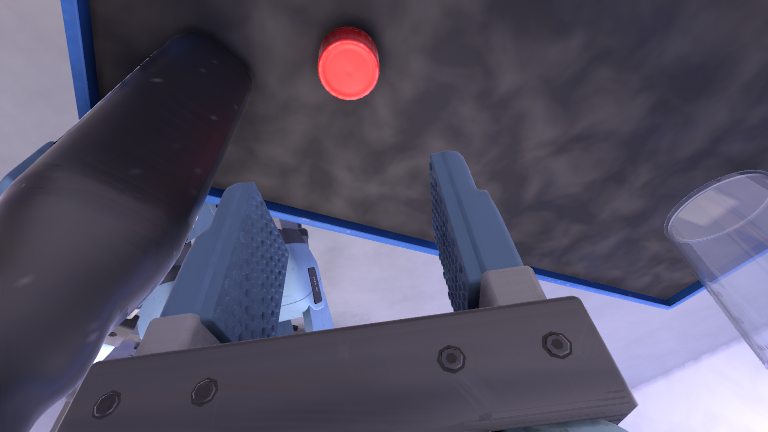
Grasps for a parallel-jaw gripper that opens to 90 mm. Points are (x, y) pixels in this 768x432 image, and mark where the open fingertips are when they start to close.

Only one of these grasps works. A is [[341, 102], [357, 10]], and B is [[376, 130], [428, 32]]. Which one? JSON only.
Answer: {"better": "A", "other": "misses"}

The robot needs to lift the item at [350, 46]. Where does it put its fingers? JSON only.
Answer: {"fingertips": [[301, 58], [394, 62]]}

